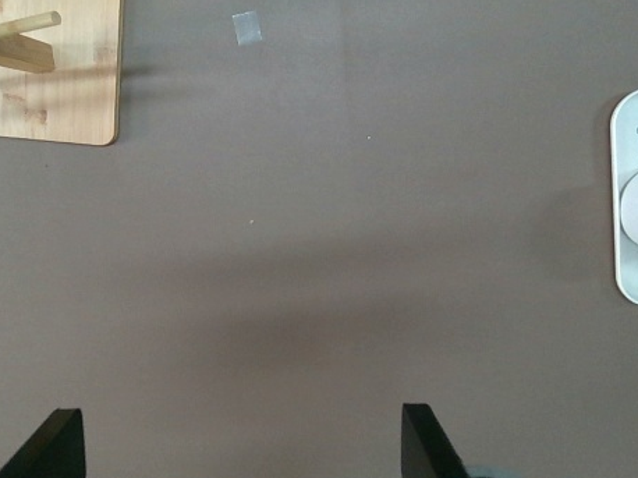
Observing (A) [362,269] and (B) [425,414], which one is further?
(A) [362,269]

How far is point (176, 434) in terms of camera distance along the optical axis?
59.7 cm

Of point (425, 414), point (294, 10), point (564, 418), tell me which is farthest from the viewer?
point (564, 418)

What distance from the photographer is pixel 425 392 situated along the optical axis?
59.4 centimetres

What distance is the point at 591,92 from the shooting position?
1.770 ft

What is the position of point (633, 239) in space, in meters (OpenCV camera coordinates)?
(0.308, -0.001, 0.551)

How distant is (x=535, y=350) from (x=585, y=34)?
32.2 centimetres

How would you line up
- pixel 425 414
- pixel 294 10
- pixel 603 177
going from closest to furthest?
pixel 425 414 < pixel 294 10 < pixel 603 177

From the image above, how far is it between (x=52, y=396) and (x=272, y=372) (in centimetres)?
24.8

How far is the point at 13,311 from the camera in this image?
567mm

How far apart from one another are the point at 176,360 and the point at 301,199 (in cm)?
22.1

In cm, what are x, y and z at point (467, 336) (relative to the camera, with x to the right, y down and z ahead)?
(15.5, 10.2, 58.4)

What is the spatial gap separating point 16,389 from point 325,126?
1.465 ft

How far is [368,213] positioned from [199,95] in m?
0.208

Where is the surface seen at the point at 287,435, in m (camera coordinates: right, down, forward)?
(-0.035, 0.215, 0.601)

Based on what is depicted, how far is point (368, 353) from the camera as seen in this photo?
1.918 ft

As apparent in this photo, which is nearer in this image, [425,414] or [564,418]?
[425,414]

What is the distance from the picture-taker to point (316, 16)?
51.8 centimetres

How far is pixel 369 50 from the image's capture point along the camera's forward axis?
526 millimetres

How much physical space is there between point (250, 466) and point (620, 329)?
16.61 inches

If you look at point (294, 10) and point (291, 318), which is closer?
point (294, 10)

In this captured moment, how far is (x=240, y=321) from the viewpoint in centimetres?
57.4

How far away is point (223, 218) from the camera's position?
0.553 meters
